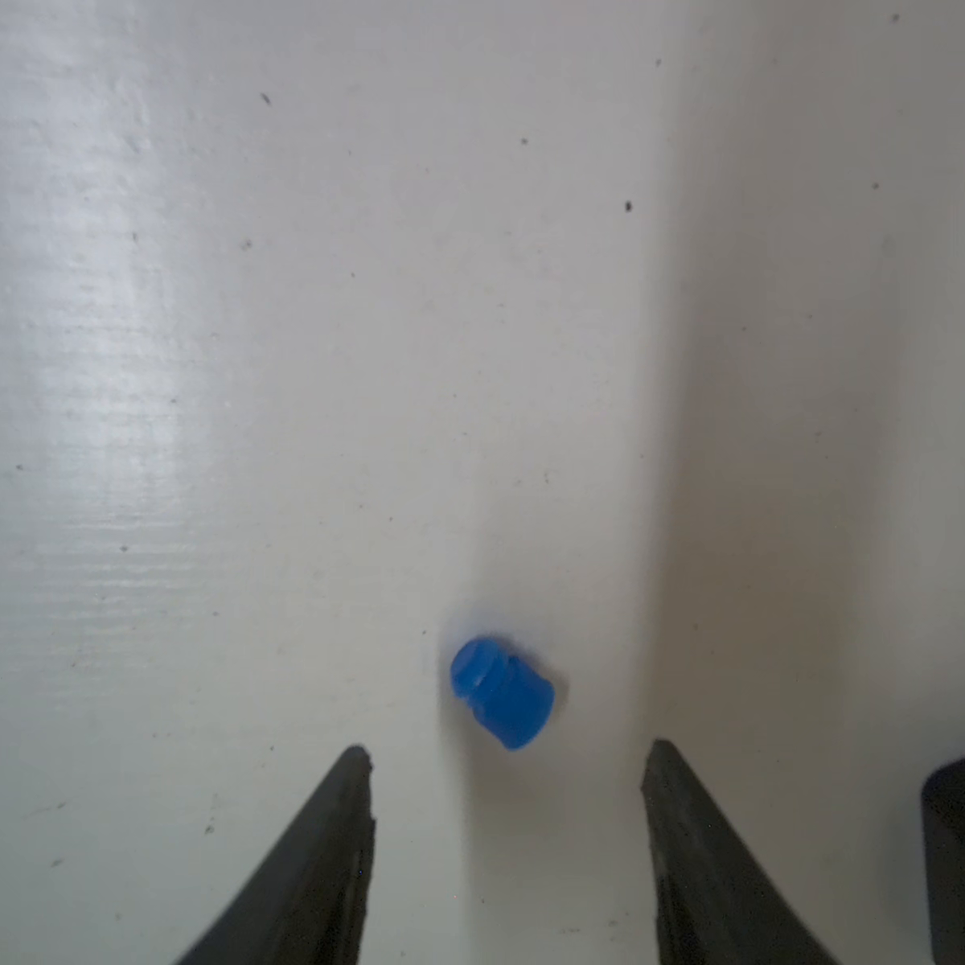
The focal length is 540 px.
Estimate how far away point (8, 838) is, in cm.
12.5
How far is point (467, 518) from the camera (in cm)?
12.3
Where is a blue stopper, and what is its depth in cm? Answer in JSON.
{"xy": [508, 698], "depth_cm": 12.2}
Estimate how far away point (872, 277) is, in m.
0.125
